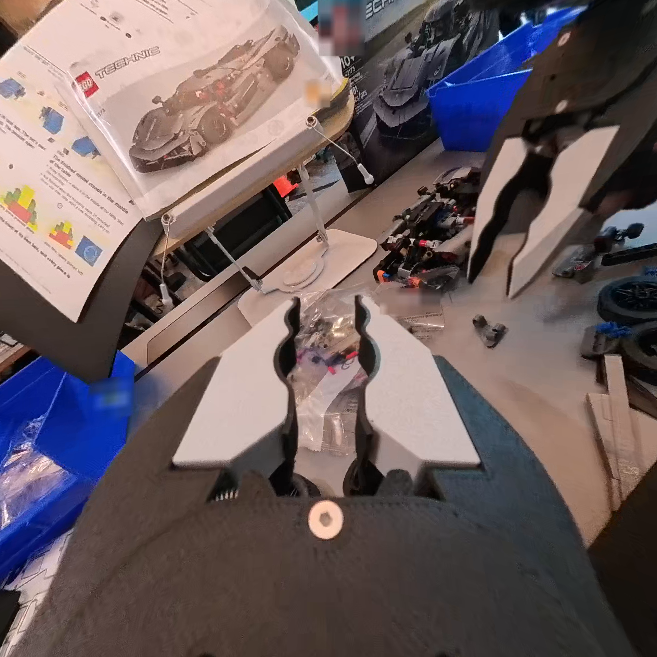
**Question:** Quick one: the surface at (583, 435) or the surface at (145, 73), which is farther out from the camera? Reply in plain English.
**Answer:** I'd go with the surface at (145, 73).

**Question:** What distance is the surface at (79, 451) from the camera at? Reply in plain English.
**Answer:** 296 mm, roughly.

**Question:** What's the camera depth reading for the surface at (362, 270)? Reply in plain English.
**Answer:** Close to 390 mm.

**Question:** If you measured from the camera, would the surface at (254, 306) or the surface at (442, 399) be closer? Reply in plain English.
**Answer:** That would be the surface at (442, 399).

